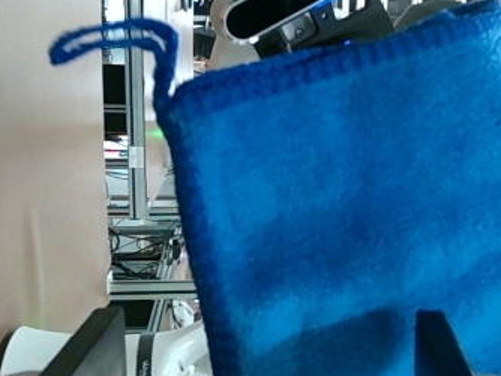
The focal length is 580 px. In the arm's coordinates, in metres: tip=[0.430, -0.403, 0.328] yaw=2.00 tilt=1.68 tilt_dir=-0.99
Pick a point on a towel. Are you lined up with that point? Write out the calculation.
Towel: at (372, 185)
Where the gripper would land if lowered vertically: (269, 351)
Offset right in the picture ≈ 0.011 m
Offset up in the picture ≈ -0.047 m (as if seen from straight overhead; perspective puts the point's pixel above the landing spot)
Picture right, in the arm's axes = (cos(yaw), sin(yaw)) = (cos(2.00), sin(2.00)) = (-0.416, 0.909)
Picture up, in the arm's axes = (-sin(yaw), cos(yaw)) = (-0.909, -0.416)
Move = offset right × picture right + offset up × picture up = 0.011 × (-0.416, 0.909) + (-0.047) × (-0.909, -0.416) = (0.038, 0.030) m
New position = tip + move = (0.430, -0.403) + (0.038, 0.030) = (0.468, -0.373) m
Length of the move = √(0.038² + 0.030²) = 0.048 m
Lined up (within 0.02 m)? 0.048 ≥ 0.02, so no
